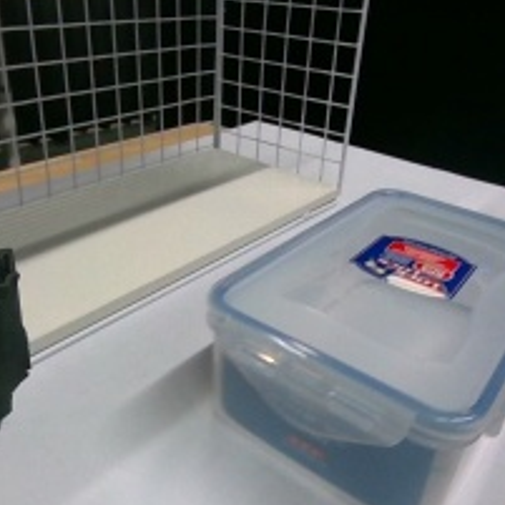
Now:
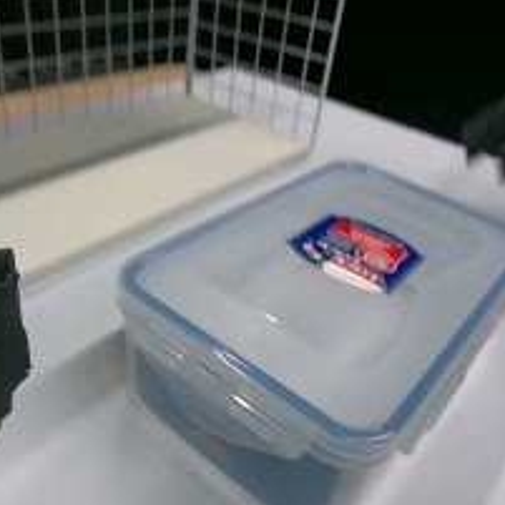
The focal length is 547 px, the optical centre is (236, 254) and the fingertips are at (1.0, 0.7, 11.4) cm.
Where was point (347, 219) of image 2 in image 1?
[400, 239]
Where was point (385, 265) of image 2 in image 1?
[443, 274]
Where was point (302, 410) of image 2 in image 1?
[397, 399]
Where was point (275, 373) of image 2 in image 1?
[366, 370]
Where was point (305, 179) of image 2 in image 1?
[353, 207]
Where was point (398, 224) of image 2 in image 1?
[446, 240]
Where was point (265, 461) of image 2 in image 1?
[360, 456]
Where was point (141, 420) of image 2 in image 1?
[225, 434]
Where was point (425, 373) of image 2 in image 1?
[500, 362]
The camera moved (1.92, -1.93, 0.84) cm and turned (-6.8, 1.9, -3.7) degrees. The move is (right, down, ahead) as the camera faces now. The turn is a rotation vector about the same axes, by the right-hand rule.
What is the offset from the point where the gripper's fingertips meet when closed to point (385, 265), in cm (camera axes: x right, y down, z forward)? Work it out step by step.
Match in image 1: (443, 274)
Lens distortion: small
Corrected for the turn = (443, 274) rotated by (6.8, -1.9, 3.7) degrees = (423, 222)
Parallax in y = 222 - 265 = -43 px
Pixels from centre = 222 - 254 = -32 px
Depth = (focal length × move down - pixels from centre × move ahead) / parallax = (547 × (-1.93) - (-32) × 0.84) / (-43) = (-1055.71 - (-26.88)) / (-43) = -1028.83 / (-43) = 23.9 cm
Right of the camera = (x - centre x) × depth / focal length = (385 - 236) × 23.9 / 547 = 6.5 cm
Down from the camera = (y - centre y) × depth / focal length = (265 - 254) × 23.9 / 547 = 0.5 cm
From the fingertips = (right, down, depth) - fingertips = (6.5, 0.5, 23.9) - (1.0, 0.7, 11.4) = (5.5, -0.2, 12.5) cm
Would closing now pinch that exact spot? no
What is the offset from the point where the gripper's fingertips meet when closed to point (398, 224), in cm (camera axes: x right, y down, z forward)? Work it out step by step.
Match in image 1: (446, 240)
Lens distortion: small
Corrected for the turn = (446, 240) rotated by (6.8, -1.9, 3.7) degrees = (430, 188)
Parallax in y = 188 - 224 = -36 px
Pixels from centre = 188 - 254 = -66 px
Depth = (focal length × move down - pixels from centre × move ahead) / parallax = (547 × (-1.93) - (-66) × 0.84) / (-36) = (-1055.71 - (-55.44)) / (-36) = -1000.27 / (-36) = 27.8 cm
Right of the camera = (x - centre x) × depth / focal length = (398 - 236) × 27.8 / 547 = 8.2 cm
Down from the camera = (y - centre y) × depth / focal length = (224 - 254) × 27.8 / 547 = -1.5 cm
From the fingertips = (right, down, depth) - fingertips = (8.2, -1.5, 27.8) - (1.0, 0.7, 11.4) = (7.2, -2.2, 16.4) cm
Would closing now pinch that exact spot? no
